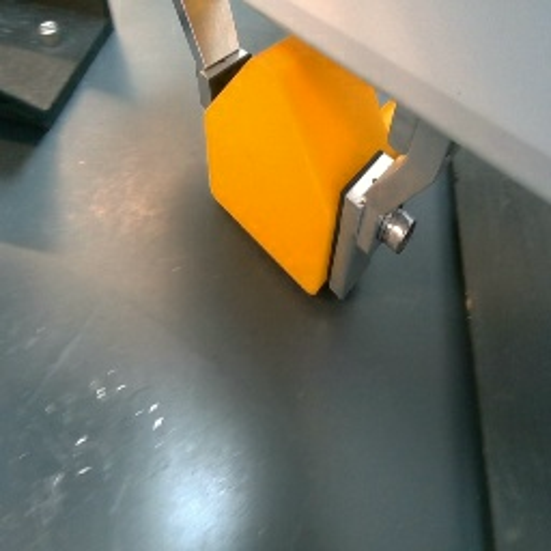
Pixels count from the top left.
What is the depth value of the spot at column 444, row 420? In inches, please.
4.7 in.
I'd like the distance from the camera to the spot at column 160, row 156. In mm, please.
169 mm.
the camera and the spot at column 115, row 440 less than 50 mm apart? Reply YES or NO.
NO.
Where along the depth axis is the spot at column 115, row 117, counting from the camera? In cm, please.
18.0 cm.
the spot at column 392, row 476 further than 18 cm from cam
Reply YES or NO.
NO.
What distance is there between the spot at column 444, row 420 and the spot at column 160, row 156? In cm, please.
15.3 cm.
